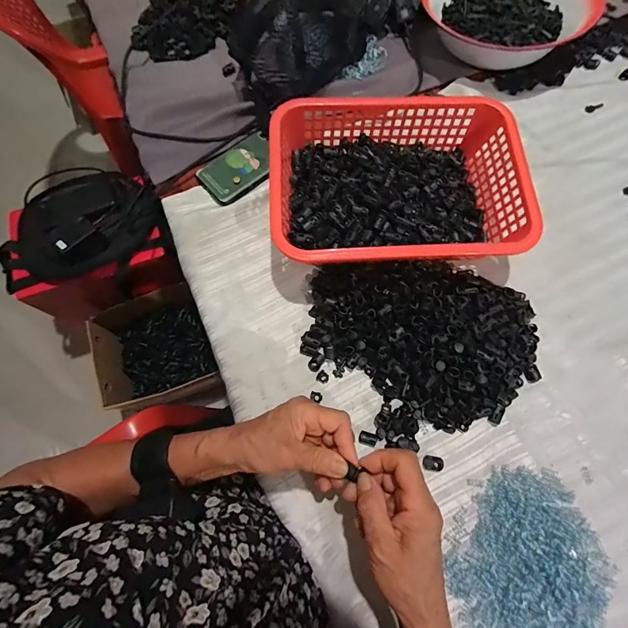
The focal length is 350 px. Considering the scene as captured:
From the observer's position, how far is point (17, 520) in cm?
24.2

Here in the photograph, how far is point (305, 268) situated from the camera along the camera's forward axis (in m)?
0.458

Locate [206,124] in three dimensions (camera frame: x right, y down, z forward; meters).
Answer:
(-0.159, -0.281, 0.523)

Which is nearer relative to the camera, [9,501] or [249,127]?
[9,501]

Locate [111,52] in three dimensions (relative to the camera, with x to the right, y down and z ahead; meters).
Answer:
(-0.333, -0.430, 0.580)

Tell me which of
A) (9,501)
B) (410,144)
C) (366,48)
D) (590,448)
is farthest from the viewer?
(366,48)

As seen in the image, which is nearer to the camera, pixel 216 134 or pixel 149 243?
pixel 216 134

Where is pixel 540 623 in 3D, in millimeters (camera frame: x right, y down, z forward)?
(217, 297, 338)

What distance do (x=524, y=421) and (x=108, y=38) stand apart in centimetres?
83.6

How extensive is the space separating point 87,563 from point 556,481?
1.405 feet

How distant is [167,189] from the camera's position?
49.4cm

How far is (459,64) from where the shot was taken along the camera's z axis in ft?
1.861

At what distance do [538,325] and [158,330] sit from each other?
0.765 meters

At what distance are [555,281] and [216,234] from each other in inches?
17.52

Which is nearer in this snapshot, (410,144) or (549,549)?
(549,549)

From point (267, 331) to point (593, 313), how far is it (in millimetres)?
403

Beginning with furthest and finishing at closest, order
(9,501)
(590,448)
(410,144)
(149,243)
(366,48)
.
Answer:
1. (149,243)
2. (366,48)
3. (410,144)
4. (590,448)
5. (9,501)

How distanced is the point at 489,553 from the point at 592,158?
1.760ft

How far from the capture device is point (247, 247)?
1.539 ft

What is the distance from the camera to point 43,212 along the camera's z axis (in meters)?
0.671

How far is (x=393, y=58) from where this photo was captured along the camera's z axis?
561mm

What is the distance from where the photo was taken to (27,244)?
663mm

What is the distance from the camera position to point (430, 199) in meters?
0.450
